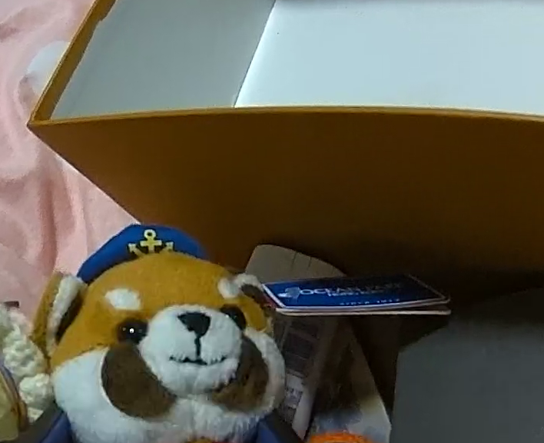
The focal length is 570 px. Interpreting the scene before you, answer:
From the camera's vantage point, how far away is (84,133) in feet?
0.652

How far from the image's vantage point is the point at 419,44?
301mm

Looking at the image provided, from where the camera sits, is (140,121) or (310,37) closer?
(140,121)

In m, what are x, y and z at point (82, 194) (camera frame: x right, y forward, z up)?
(-0.109, 0.323, 0.017)

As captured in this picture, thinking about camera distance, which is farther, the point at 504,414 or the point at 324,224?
the point at 324,224

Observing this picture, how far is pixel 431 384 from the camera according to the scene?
17.6cm

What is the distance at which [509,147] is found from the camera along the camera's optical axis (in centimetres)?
13.6

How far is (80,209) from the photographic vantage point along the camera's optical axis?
1.046ft

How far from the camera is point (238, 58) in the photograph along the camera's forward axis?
0.331 meters

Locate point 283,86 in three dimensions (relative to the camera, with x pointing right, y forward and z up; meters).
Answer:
(0.008, 0.323, 0.076)

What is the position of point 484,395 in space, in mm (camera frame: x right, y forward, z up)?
(67, 164, -51)

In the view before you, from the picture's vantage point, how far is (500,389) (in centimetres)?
16.3

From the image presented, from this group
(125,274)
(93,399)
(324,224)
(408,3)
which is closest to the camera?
(93,399)

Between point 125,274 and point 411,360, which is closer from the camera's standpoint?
point 125,274

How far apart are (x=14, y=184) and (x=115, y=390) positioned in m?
0.222

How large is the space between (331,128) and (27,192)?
8.41 inches

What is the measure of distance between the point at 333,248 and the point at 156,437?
0.119 meters

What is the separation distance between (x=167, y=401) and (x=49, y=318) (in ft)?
0.141

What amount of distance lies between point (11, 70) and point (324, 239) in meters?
0.268

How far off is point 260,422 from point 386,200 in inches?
3.29

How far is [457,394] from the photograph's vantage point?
0.169 meters

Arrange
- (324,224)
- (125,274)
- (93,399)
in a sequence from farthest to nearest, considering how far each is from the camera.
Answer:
1. (324,224)
2. (125,274)
3. (93,399)

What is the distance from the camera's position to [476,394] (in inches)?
6.52
